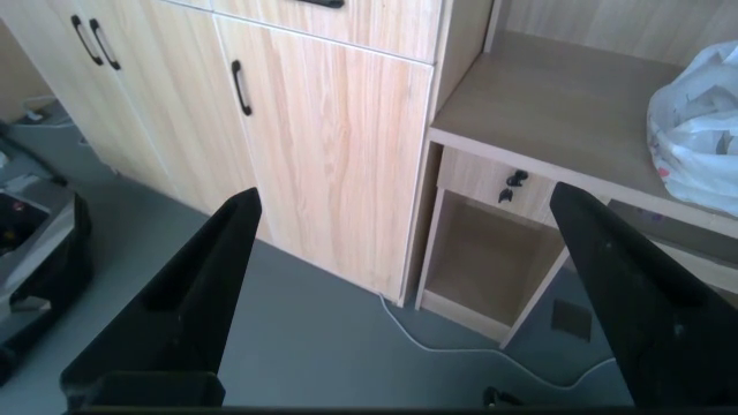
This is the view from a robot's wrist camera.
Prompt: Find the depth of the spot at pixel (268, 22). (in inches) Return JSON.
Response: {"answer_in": 24.5}

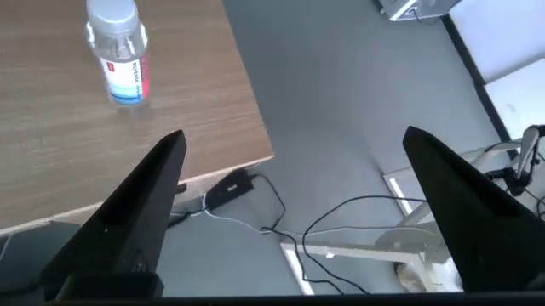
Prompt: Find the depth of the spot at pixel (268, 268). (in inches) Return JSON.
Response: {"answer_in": 44.8}

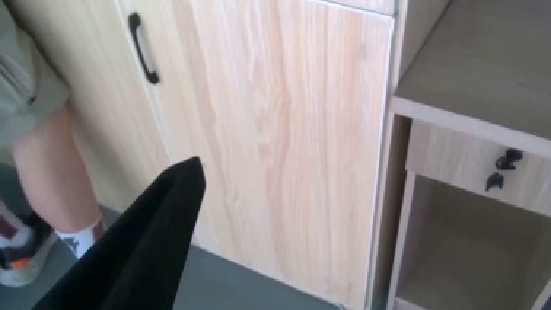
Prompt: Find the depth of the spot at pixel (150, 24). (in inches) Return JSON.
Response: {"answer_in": 28.4}

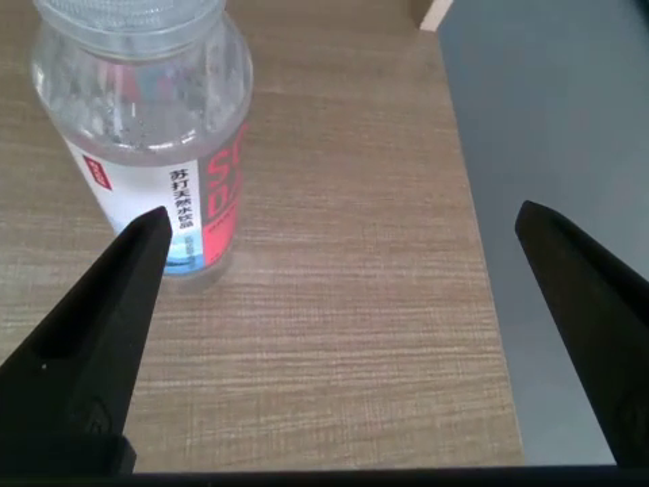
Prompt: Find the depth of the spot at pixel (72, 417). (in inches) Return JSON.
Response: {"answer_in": 2.6}

